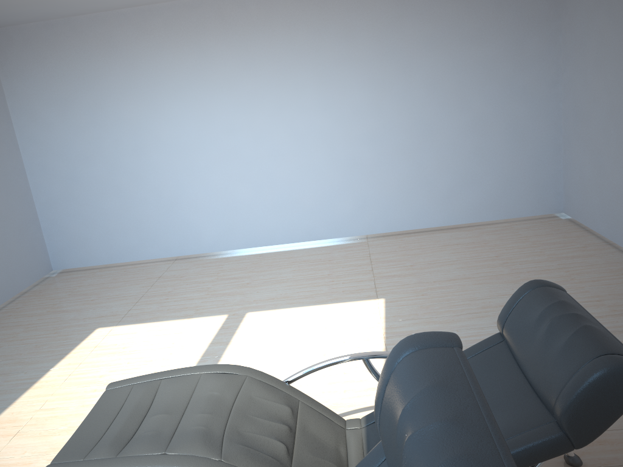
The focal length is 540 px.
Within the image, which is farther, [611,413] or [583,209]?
[583,209]

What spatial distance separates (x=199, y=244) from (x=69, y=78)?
2.41 m

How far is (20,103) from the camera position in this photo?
629 centimetres

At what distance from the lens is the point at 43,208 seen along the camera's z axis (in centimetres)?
663

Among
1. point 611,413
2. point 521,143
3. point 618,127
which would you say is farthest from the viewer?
point 521,143

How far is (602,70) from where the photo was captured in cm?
499

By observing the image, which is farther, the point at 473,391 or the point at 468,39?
the point at 468,39

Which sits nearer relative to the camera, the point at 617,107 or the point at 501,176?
the point at 617,107

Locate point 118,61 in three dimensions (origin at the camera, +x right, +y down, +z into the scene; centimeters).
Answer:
(-219, -195, 611)

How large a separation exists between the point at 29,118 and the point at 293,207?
10.7 ft

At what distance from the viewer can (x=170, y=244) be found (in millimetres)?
6671

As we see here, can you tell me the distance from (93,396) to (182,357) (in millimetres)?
668

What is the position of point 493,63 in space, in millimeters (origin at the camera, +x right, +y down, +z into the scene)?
(1992, -1865, 5917)

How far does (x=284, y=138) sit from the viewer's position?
625cm

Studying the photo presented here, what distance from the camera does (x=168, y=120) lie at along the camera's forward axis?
6261mm

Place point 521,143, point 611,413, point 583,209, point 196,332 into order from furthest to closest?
point 521,143 → point 583,209 → point 196,332 → point 611,413

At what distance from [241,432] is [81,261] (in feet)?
17.8

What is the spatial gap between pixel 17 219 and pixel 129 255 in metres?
1.30

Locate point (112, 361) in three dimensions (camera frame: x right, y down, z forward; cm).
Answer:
(-155, 100, 421)

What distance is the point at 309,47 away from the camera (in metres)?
5.97

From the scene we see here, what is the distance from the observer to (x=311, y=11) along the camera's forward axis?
5.87 meters

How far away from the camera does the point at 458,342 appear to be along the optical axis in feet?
4.13

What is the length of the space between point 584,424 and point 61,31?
6.38m
